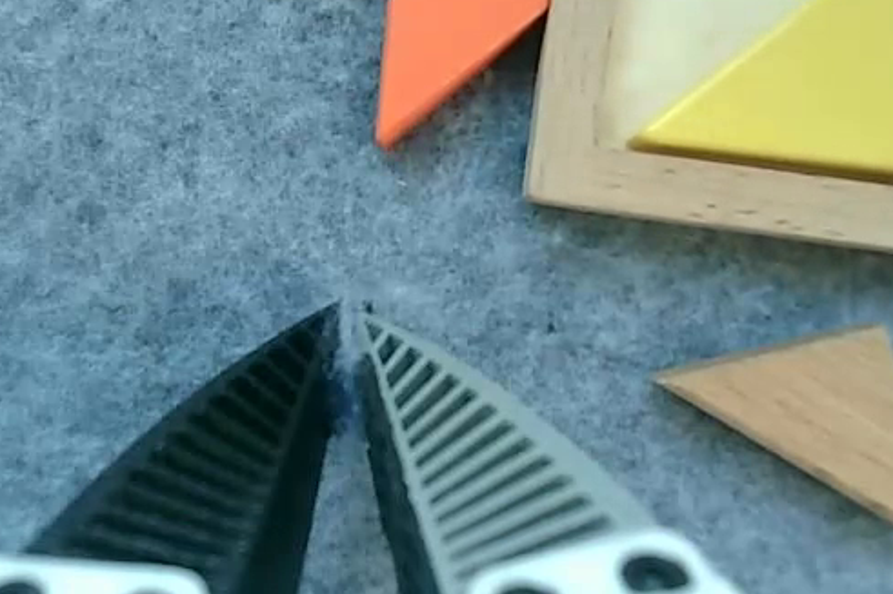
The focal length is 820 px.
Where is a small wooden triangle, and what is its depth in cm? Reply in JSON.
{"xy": [821, 400], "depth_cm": 11.8}
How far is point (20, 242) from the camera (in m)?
0.134
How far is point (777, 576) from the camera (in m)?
0.125
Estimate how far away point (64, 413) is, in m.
0.132
